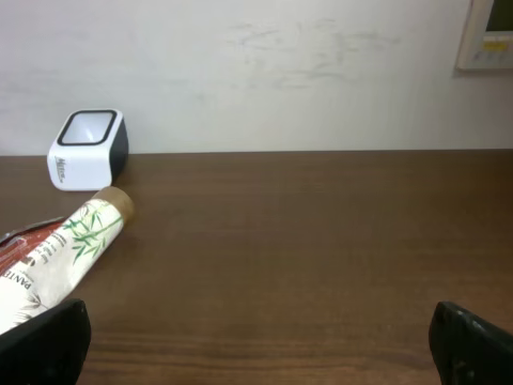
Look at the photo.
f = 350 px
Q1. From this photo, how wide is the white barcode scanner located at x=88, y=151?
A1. 4.5 in

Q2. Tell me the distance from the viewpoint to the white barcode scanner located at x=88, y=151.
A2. 19.3 in

